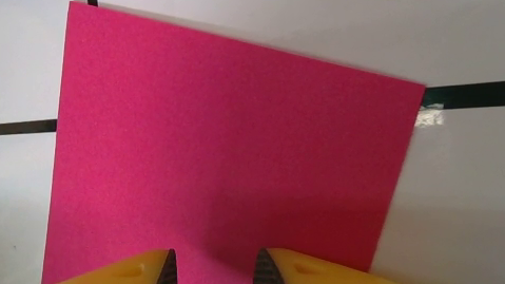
Please say distance from gripper finger tip until the pink paper at <208, 147>. Round it.
3 centimetres
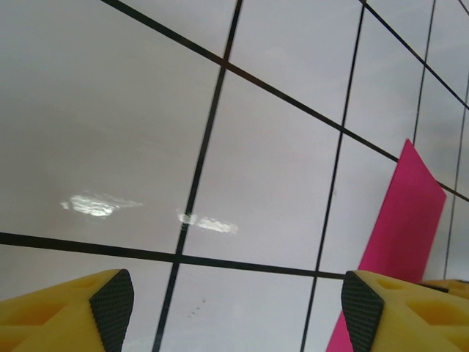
Please say distance from gripper finger tip until the pink paper at <403, 235>. Round it.
21 centimetres
